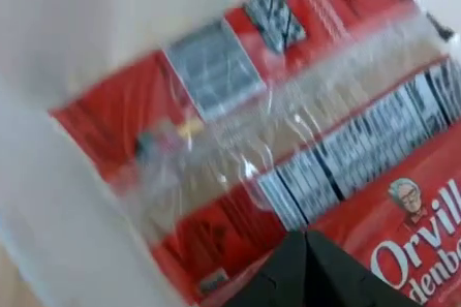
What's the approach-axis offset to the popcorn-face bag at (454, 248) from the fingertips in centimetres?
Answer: 0.9 cm.
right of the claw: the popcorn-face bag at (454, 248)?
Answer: Yes.
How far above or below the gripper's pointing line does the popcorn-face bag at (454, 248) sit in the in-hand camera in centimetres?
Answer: Down: 0.7 cm.
